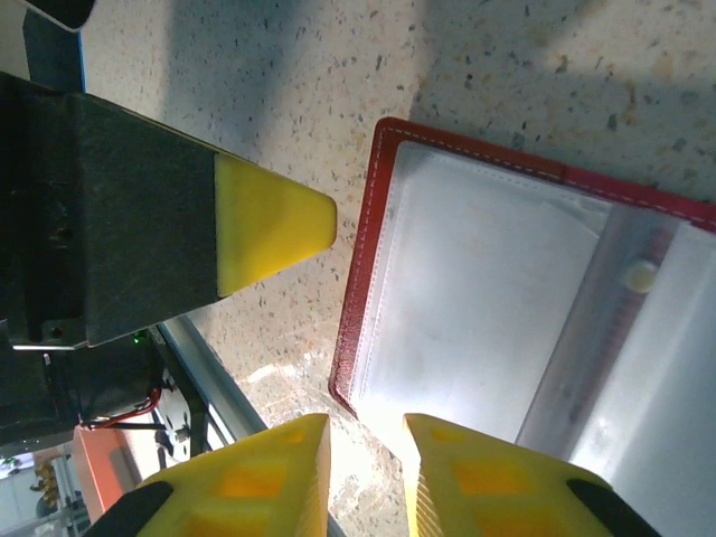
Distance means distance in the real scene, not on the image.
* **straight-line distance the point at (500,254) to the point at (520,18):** 2.1 inches.
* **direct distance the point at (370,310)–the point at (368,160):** 2.0 inches.
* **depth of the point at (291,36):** 6.6 inches.
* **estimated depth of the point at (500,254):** 4.1 inches.
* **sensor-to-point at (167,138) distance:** 3.8 inches.
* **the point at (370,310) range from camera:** 5.9 inches.
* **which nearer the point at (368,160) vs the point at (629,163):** The point at (629,163).
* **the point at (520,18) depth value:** 3.9 inches.
